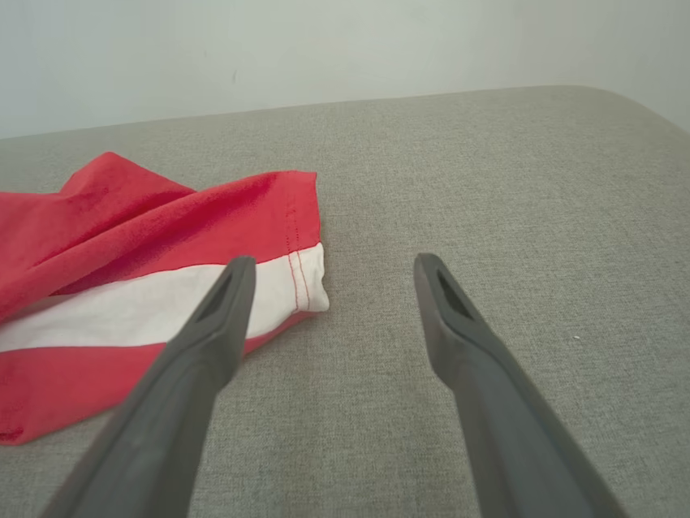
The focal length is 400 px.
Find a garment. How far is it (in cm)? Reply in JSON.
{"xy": [14, 297], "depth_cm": 17.8}
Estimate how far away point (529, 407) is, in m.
0.067
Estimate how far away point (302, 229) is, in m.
0.203
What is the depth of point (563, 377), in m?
0.181
